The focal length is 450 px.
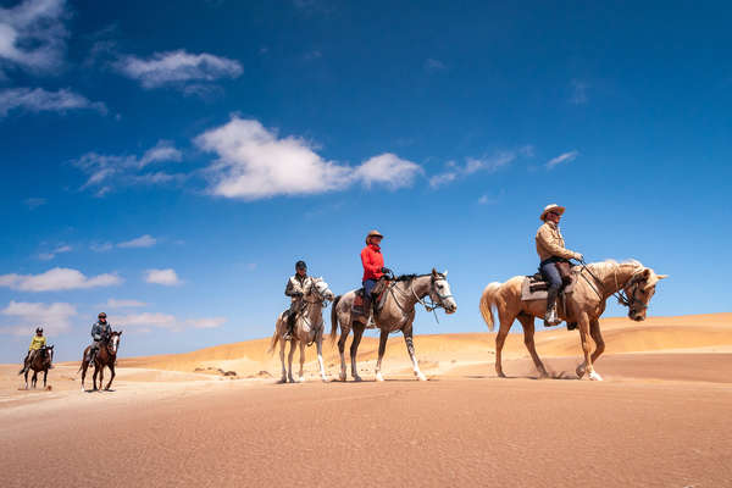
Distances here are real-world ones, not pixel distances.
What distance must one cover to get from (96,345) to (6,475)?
42.4 feet

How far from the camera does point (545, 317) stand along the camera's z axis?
9.19 meters

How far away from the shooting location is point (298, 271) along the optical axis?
40.8ft

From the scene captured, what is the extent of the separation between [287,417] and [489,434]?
179 centimetres

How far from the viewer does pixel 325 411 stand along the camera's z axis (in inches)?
160

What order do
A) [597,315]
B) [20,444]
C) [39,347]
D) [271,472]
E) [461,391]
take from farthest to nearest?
1. [39,347]
2. [597,315]
3. [461,391]
4. [20,444]
5. [271,472]

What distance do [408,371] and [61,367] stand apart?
31.4 metres

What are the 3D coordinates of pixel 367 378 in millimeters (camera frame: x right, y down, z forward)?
(47, 3495, 11609)

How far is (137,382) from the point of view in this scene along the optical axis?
21.6 m

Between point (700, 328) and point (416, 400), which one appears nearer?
point (416, 400)

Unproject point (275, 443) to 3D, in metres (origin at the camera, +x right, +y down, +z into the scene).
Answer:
(-0.61, 1.34, 3.01)

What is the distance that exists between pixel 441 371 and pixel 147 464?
12.9 metres

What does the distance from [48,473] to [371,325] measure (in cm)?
794

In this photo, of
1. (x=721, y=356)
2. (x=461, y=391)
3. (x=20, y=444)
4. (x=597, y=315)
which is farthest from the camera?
(x=721, y=356)

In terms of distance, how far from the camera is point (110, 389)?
15273 millimetres

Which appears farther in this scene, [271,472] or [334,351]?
[334,351]

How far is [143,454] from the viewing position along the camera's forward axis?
118 inches

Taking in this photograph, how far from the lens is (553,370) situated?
11.9 m

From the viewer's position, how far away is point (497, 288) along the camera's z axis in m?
10.8

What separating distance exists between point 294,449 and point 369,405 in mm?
1516

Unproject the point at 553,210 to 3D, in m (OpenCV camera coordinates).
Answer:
(4.02, -0.72, 9.61)

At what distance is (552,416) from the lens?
3416 millimetres

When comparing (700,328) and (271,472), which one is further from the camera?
(700,328)
